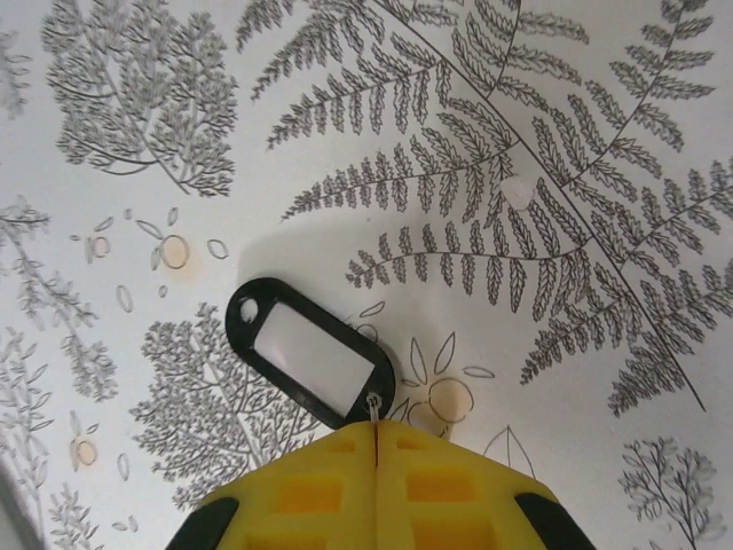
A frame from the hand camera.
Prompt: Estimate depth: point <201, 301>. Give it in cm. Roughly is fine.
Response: Around 12 centimetres.

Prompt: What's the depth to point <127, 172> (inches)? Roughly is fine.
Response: Around 5 inches.

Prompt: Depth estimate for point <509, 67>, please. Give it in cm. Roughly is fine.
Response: Around 9 centimetres.

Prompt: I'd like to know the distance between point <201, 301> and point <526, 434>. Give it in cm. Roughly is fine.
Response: Around 9 centimetres.

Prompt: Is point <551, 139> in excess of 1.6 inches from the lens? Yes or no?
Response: Yes.

